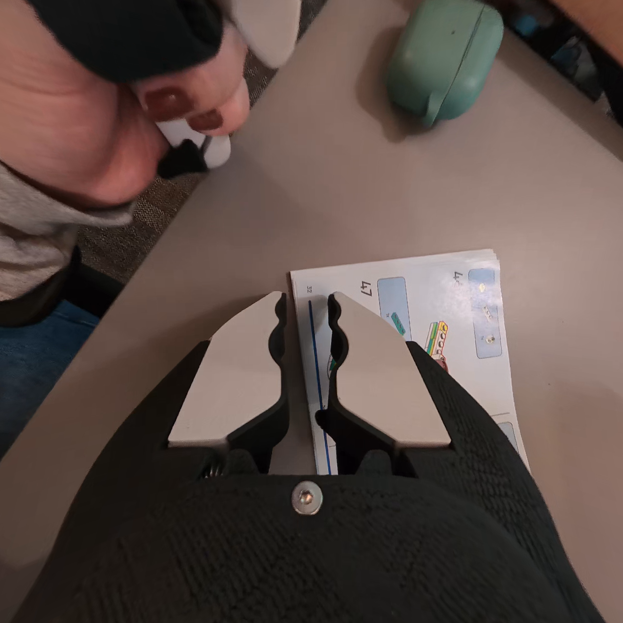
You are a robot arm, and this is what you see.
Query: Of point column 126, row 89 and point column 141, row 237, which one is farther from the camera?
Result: Point column 141, row 237.
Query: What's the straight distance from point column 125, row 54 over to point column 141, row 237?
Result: 89.0 centimetres.
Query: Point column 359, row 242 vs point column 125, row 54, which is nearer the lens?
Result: Point column 125, row 54.
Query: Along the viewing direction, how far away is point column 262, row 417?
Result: 6.8 centimetres.
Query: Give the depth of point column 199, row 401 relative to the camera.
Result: 7.3 centimetres.
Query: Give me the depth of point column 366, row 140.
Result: 15.6 centimetres.
